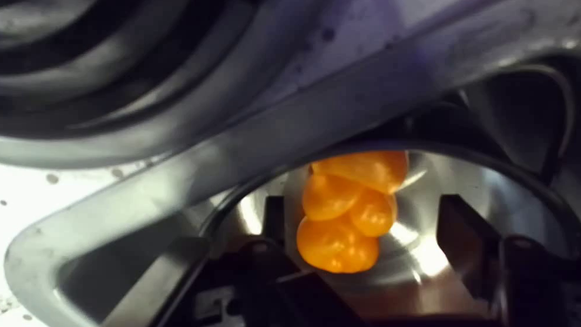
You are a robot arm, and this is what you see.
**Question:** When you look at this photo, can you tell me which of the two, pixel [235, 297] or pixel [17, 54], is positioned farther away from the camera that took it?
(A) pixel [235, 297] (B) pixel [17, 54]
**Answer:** A

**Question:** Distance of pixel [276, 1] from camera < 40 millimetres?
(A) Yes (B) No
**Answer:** B

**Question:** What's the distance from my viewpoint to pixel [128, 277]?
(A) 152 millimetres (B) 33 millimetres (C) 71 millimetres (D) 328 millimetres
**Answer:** A

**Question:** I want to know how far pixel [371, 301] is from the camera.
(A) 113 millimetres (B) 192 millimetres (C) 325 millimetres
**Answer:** B

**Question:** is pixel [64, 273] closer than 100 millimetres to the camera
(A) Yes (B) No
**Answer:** B

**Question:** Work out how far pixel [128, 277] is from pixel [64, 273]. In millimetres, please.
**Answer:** 23 millimetres

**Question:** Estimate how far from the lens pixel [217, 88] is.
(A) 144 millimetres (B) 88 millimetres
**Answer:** B

